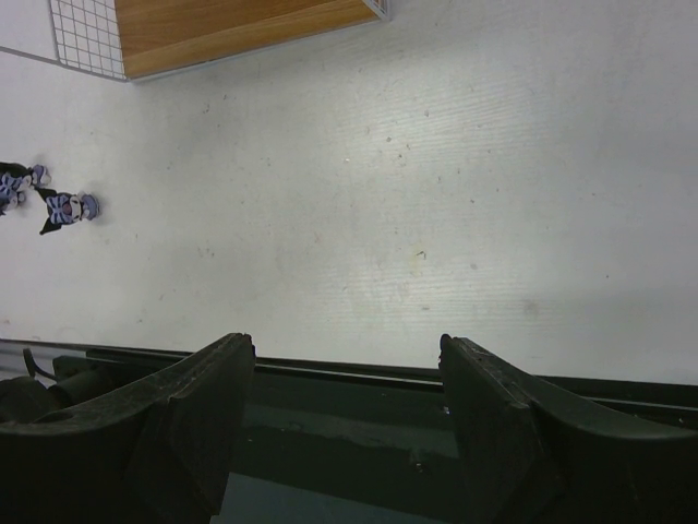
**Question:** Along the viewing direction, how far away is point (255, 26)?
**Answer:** About 384 millimetres from the camera.

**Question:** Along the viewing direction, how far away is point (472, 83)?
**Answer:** About 332 millimetres from the camera.

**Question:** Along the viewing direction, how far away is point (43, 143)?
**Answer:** About 543 millimetres from the camera.

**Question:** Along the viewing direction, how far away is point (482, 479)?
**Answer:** About 97 millimetres from the camera.

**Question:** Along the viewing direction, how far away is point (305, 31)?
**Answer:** About 370 millimetres from the camera.

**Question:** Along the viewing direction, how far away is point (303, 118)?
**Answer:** About 394 millimetres from the camera.

